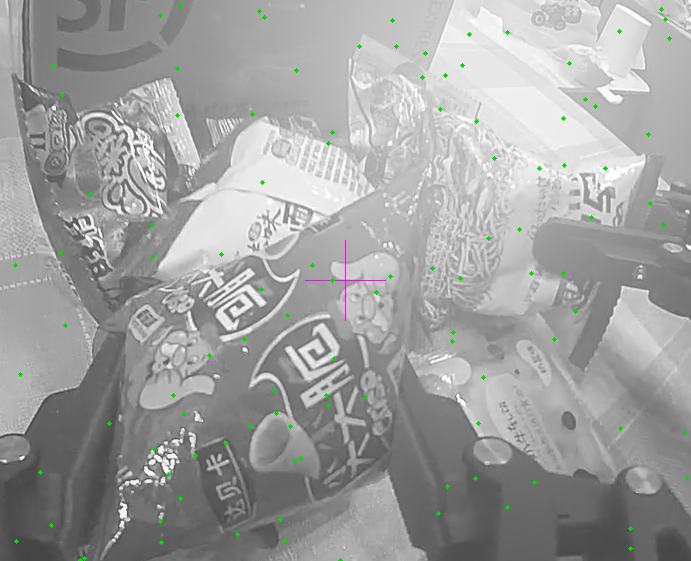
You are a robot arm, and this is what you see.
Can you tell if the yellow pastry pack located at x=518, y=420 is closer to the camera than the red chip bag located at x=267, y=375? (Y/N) N
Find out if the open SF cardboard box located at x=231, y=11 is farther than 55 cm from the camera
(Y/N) N
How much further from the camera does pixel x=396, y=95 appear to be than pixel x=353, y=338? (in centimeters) 13.8 cm
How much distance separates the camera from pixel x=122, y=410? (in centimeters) 9.0 cm
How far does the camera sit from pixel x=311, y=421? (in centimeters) 9.4 cm
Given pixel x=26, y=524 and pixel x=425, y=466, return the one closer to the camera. Pixel x=26, y=524
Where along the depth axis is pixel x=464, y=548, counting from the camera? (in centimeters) 7.0 cm
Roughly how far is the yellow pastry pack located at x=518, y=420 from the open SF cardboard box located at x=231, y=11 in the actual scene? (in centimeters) 21.5 cm
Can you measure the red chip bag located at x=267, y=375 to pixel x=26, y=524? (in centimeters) 4.9 cm
